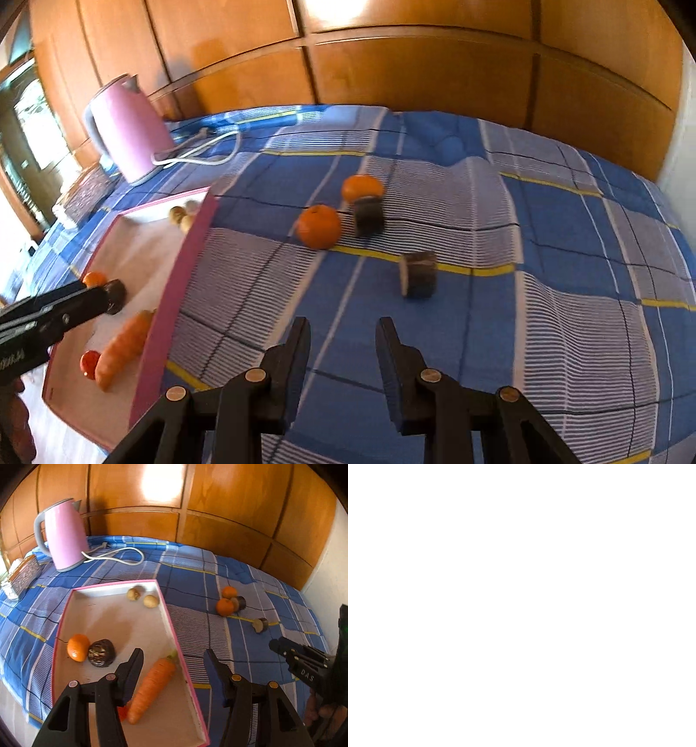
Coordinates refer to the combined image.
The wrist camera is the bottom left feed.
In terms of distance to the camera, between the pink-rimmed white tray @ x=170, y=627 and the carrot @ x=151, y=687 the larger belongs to the pink-rimmed white tray.
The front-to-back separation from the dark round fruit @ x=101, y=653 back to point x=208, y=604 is 0.13 m.
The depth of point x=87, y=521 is 0.37 m.
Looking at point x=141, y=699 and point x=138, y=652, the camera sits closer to point x=138, y=652.
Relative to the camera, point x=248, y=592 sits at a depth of 0.35 m.
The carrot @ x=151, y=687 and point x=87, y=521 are 0.62 m apart.
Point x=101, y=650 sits 0.16 m from the camera.
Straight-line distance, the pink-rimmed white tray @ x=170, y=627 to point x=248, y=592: 0.28 m.
